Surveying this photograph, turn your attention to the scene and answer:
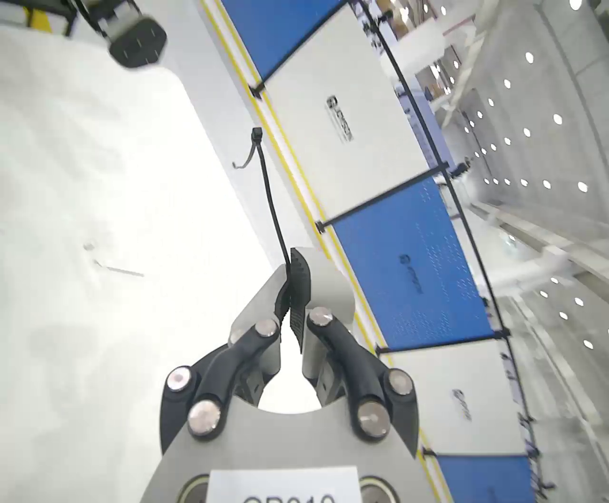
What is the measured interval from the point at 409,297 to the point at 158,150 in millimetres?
2147

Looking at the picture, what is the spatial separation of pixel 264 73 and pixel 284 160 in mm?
775

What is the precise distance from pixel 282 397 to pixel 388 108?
6.136ft

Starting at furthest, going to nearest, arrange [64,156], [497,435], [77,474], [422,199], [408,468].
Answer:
[497,435] > [422,199] > [64,156] > [77,474] > [408,468]

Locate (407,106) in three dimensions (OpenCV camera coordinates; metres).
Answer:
(0.805, -1.048, 1.548)

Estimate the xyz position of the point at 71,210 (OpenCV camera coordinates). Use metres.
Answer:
(-0.319, -0.066, 0.324)

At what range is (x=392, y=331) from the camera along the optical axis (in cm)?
225.6

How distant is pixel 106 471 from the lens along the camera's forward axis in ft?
0.861

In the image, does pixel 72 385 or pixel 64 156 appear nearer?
pixel 72 385

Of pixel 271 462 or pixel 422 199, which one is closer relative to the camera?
pixel 271 462

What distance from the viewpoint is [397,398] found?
6.8cm

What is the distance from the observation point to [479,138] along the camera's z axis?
604.6 cm

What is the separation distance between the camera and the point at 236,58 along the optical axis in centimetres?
189.3

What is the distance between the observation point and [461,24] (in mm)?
4485

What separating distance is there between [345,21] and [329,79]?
39.6 cm

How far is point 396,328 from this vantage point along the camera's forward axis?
7.325 feet

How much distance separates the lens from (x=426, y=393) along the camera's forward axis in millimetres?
2271
